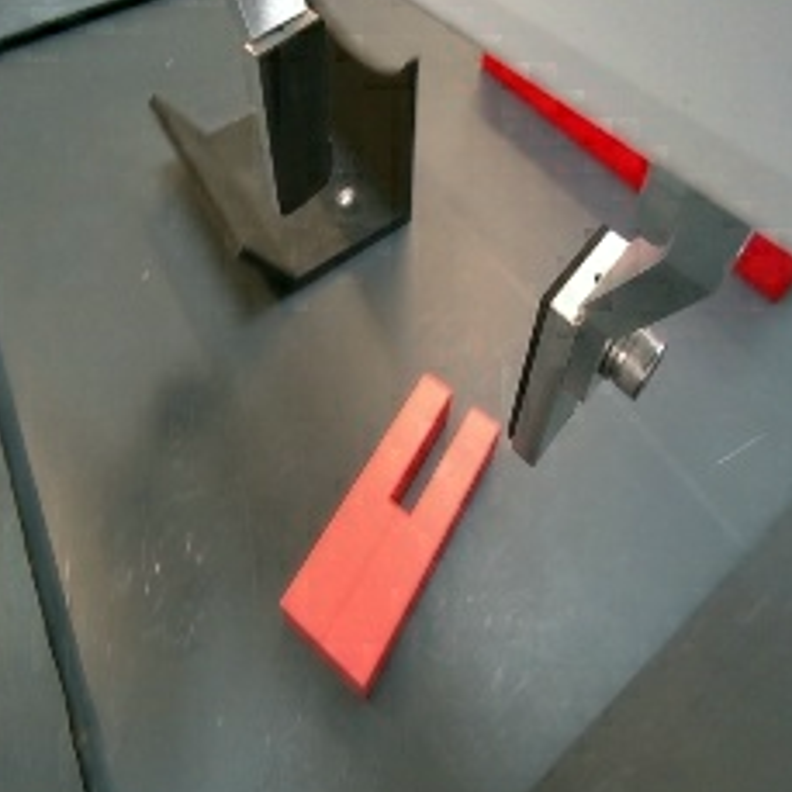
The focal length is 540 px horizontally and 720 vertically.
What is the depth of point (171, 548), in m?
0.225
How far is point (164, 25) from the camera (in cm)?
42.3
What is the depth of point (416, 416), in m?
0.237
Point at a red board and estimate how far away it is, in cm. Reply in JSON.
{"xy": [361, 579], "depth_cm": 20.3}
